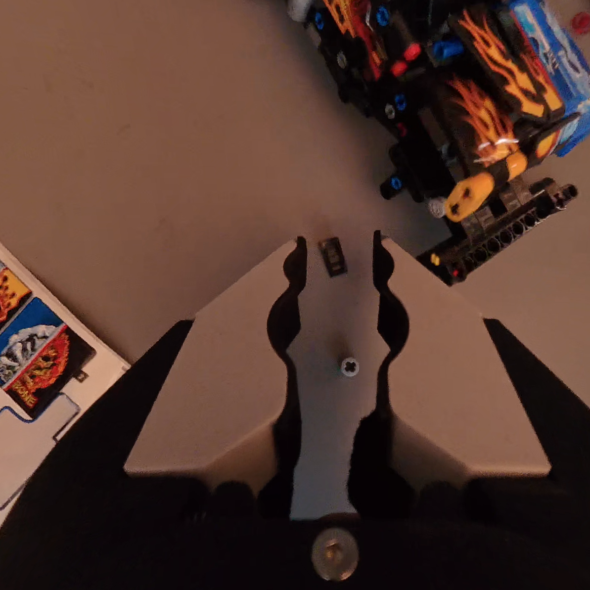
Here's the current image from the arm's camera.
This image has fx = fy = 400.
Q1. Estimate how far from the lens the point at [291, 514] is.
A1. 0.160 metres

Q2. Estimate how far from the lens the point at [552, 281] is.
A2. 0.170 metres

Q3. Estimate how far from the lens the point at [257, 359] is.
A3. 0.084 metres

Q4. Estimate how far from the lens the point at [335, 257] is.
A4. 0.167 metres

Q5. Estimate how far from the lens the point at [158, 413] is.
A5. 0.075 metres

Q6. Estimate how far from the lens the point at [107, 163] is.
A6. 0.173 metres

